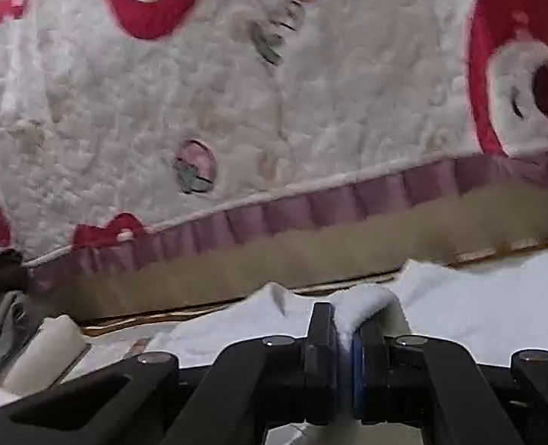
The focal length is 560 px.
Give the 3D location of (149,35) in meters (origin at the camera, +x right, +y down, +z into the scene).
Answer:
(-0.156, -0.225, 0.652)

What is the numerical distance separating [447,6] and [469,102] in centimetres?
9.7

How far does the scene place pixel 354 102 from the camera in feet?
1.901

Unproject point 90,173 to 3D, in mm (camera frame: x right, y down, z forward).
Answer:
(-267, -68, 789)

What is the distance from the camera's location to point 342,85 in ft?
1.890

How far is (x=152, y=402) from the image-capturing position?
8.3cm

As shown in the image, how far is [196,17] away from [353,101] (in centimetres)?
20.7

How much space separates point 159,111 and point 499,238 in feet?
1.424

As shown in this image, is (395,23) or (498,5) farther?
(395,23)

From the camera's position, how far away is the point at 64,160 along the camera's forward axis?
2.624ft

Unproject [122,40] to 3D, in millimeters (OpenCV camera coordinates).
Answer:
(-196, -226, 674)

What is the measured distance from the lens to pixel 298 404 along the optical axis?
98 millimetres

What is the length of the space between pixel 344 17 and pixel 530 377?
51.6cm

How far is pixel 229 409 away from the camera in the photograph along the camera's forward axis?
77mm

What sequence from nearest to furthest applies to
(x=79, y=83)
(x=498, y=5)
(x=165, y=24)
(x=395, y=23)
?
1. (x=498, y=5)
2. (x=395, y=23)
3. (x=165, y=24)
4. (x=79, y=83)

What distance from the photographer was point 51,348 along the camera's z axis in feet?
2.650

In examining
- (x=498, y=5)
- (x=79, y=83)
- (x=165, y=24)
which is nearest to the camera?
(x=498, y=5)

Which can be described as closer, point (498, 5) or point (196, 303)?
point (498, 5)

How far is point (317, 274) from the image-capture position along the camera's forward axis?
712 millimetres

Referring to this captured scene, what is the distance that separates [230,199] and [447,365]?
24.48 inches

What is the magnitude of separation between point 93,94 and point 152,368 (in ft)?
2.313

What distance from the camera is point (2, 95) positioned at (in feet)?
2.710

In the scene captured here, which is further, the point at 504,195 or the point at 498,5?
the point at 504,195
